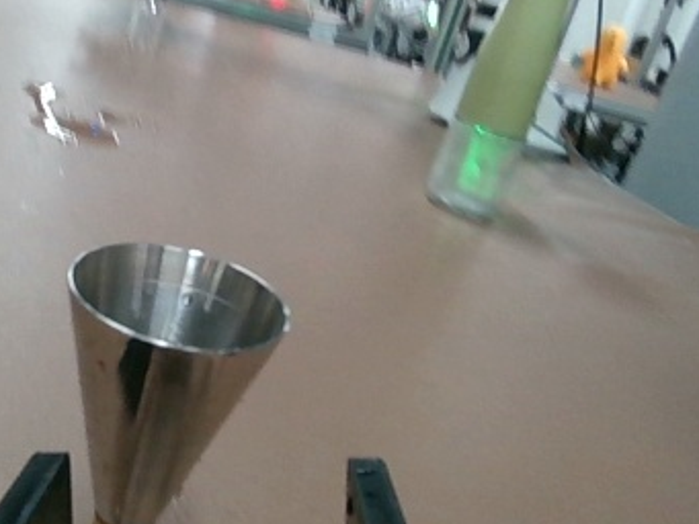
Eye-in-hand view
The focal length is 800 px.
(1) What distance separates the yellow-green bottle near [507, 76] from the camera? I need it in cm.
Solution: 73.2 centimeters
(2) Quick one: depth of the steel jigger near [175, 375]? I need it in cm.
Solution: 14.8 centimeters
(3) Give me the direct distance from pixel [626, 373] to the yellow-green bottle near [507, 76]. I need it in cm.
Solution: 31.7 centimeters
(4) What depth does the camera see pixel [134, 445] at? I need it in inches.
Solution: 6.2 inches
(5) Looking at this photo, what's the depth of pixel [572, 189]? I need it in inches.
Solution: 41.0 inches
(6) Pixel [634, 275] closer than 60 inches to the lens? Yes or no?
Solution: yes
